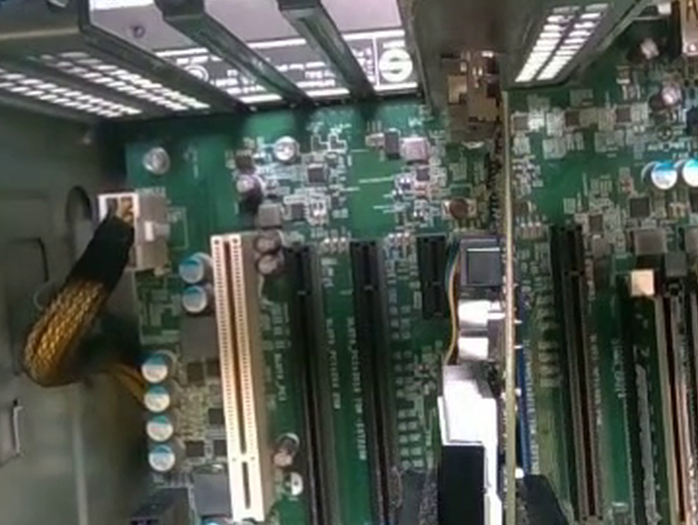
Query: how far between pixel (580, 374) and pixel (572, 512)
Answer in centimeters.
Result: approximately 4.2 cm
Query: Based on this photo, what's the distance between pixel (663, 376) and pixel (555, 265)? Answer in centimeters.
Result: approximately 4.6 cm
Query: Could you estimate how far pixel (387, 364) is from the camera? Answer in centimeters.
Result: approximately 24.0 cm
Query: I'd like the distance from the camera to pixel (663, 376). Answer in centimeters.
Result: approximately 22.4 cm
